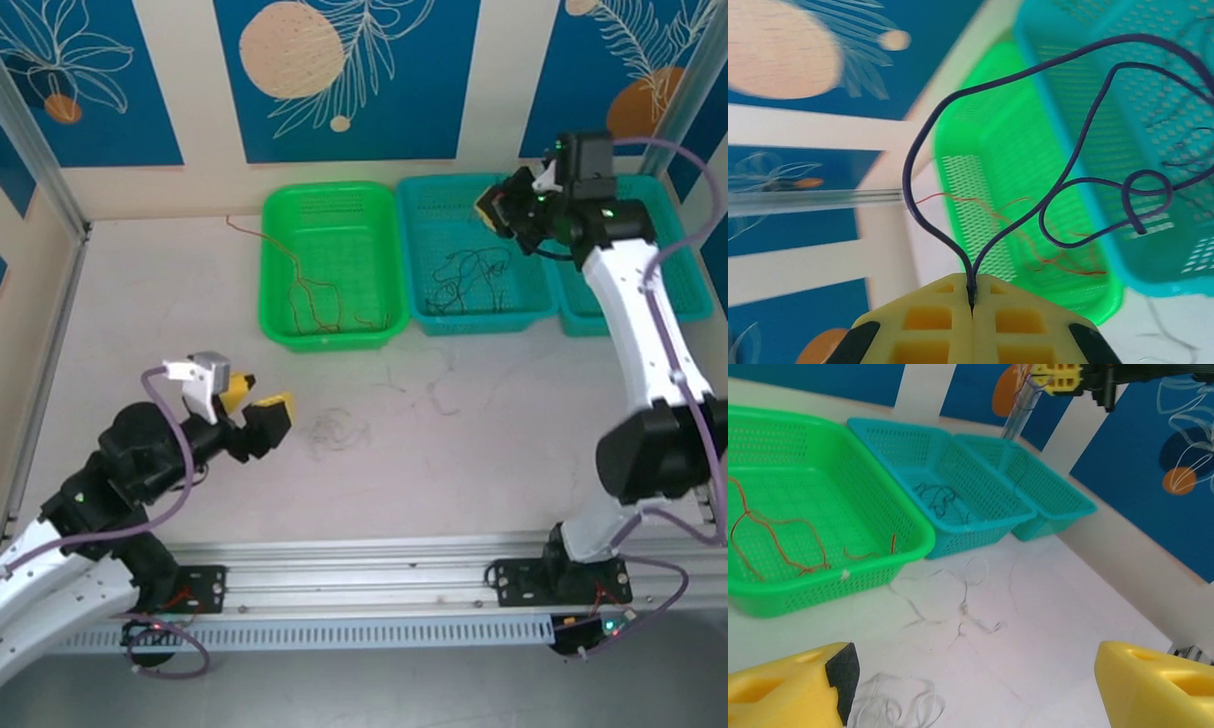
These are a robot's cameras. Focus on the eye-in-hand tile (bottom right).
[request] Distance the end effector must still advance to draw even with the green basket @ x=910, y=538 in meters?
[reply] 0.329 m
[request] What's the sideways correction so the jaws line up with the green basket @ x=910, y=538 in meters?
[reply] left by 0.093 m
